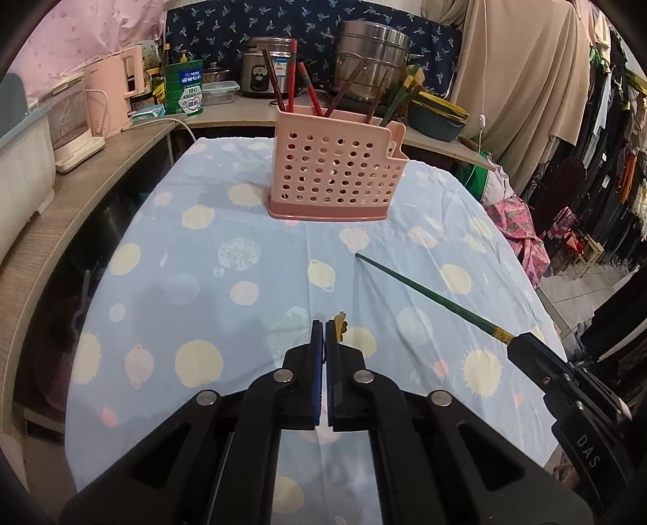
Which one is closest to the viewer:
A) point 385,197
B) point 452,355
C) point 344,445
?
point 344,445

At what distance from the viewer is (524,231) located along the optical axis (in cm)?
77.6

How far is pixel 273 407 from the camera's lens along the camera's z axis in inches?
2.47

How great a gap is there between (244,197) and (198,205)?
70 millimetres

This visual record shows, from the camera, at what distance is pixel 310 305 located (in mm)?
255

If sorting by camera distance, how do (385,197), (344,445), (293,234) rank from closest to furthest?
(344,445) < (293,234) < (385,197)

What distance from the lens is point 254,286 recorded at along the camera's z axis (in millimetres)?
256

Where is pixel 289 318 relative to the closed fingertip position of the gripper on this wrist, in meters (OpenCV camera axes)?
(-0.034, 0.021, 0.110)

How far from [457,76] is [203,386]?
4.606 feet

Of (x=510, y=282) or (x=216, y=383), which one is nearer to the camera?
(x=216, y=383)

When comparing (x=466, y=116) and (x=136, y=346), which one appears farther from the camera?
(x=466, y=116)

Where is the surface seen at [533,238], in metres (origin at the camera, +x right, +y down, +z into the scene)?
(0.869, -0.099, 0.758)

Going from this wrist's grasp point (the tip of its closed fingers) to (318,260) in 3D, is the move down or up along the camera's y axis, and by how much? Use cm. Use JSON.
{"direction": "up", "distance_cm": 3.7}

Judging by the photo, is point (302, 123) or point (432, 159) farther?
point (432, 159)

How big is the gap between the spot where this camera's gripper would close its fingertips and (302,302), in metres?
0.127

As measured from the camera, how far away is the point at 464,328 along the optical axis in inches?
10.37

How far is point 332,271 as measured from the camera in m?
0.290

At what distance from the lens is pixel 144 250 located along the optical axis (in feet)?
0.840

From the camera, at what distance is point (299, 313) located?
0.246 metres

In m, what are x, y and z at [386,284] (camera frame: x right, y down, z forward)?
(0.074, 0.026, 0.289)

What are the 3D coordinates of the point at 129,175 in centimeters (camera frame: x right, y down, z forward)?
(-53.2, -23.7, 49.4)

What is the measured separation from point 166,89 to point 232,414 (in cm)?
81.8

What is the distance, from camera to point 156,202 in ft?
1.026

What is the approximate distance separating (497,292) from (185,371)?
41.7 cm

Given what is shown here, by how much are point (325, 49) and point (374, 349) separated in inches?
48.74

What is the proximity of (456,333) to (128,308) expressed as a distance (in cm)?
37.3

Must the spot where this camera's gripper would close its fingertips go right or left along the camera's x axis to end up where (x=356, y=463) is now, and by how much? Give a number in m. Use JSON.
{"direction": "right", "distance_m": 0.027}
